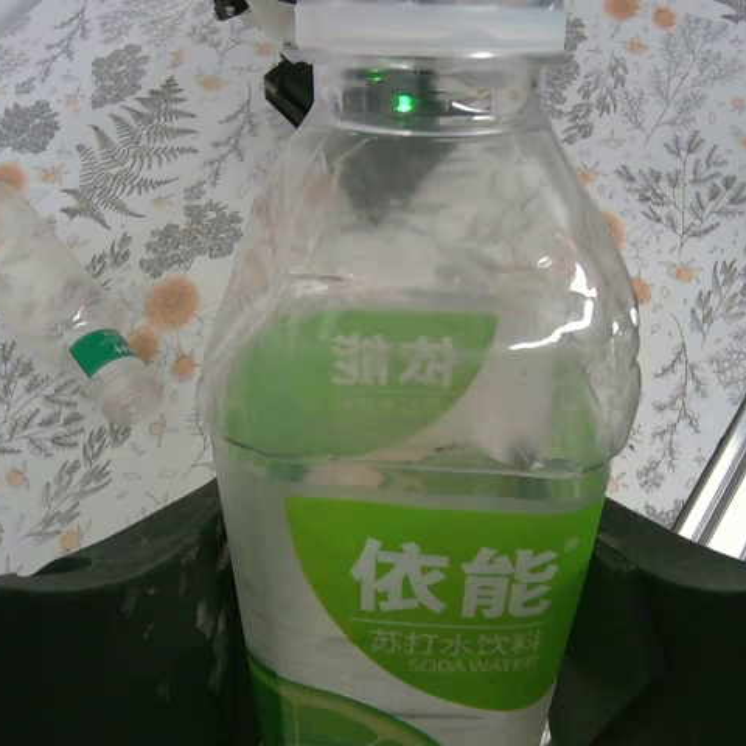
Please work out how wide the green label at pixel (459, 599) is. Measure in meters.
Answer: 0.037 m.
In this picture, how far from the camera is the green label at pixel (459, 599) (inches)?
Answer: 3.3 in.
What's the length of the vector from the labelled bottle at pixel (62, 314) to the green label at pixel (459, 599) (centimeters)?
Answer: 39.3 cm.
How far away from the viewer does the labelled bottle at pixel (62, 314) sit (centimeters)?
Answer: 39.6 cm.
